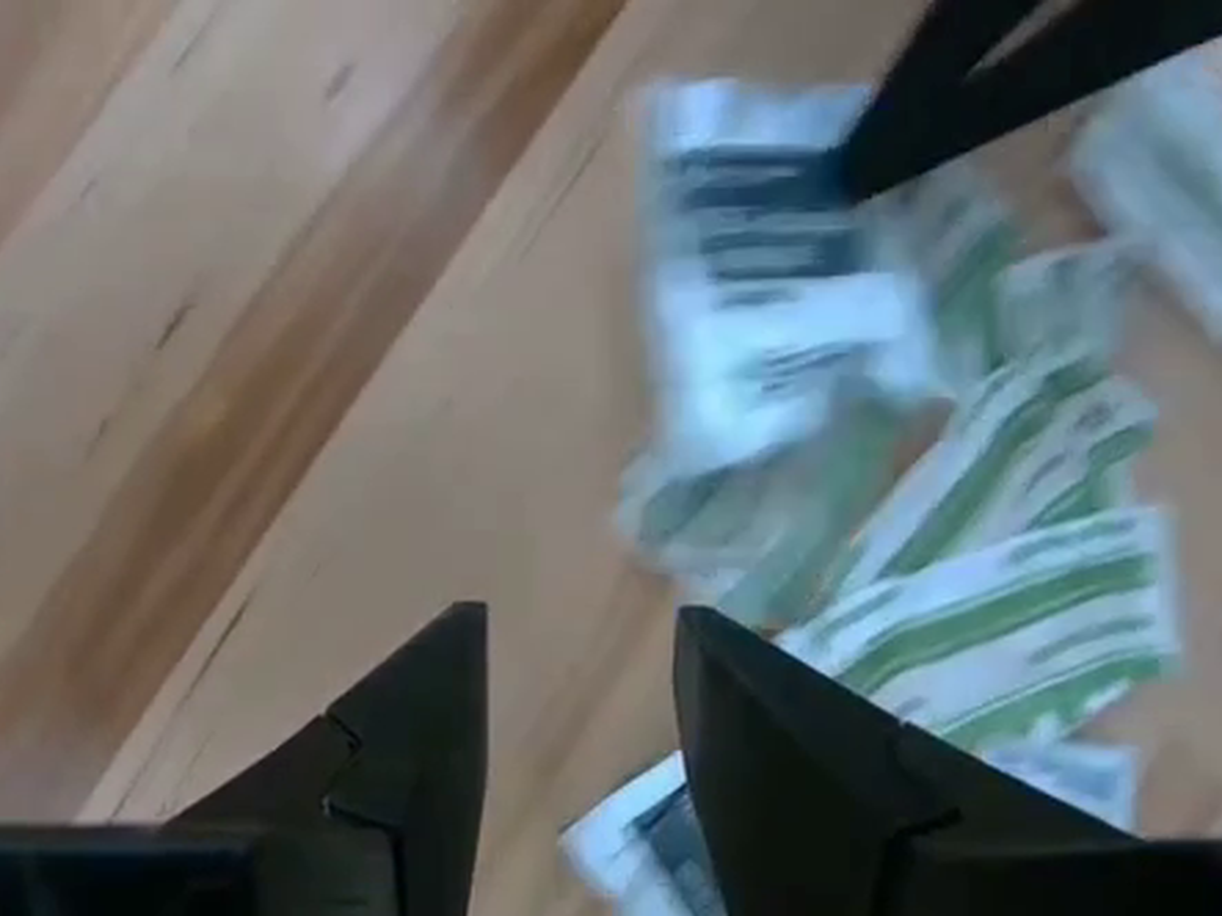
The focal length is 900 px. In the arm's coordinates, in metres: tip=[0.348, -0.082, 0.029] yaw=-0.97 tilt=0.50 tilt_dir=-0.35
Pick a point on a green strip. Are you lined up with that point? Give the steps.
Green strip: at (947, 633)
Where the gripper would land: (510, 626)
Gap right in the picture ≈ 0.082 m
Gap up in the picture ≈ -0.008 m
Picture right, in the arm's axes = (cos(yaw), sin(yaw)) = (cos(-0.97), sin(-0.97)) = (0.565, -0.825)
Picture up, in the arm's axes = (-sin(yaw), cos(yaw)) = (0.825, 0.565)
Move = gap right · picture right + gap up · picture up = 0.082 · (0.565, -0.825) + (-0.008) · (0.825, 0.565) = (0.040, -0.072) m
Target = tip + move = (0.348, -0.082) + (0.040, -0.072) = (0.388, -0.154) m
Distance to move = √(0.040² + (-0.072)²) = 0.082 m
Lined up (within 0.02 m)? 0.082 ≥ 0.02, so no
